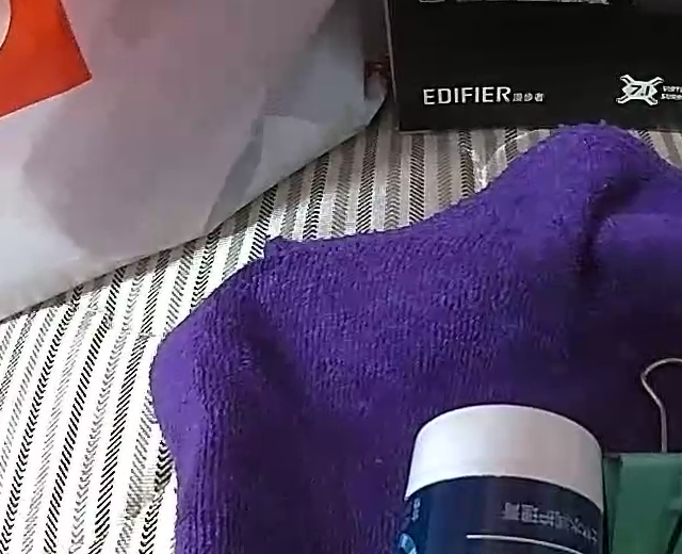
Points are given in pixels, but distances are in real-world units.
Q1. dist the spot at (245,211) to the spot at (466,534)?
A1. 14.5 centimeters

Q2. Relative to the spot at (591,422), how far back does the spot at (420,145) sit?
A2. 8.9 centimeters

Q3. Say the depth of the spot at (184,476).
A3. 11.5 centimeters

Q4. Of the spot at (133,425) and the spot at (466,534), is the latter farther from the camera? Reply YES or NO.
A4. NO

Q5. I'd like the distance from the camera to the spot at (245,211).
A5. 21.3 centimeters

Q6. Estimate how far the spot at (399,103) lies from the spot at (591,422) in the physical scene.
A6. 12.9 centimeters

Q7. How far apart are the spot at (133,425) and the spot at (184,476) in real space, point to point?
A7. 5.8 centimeters

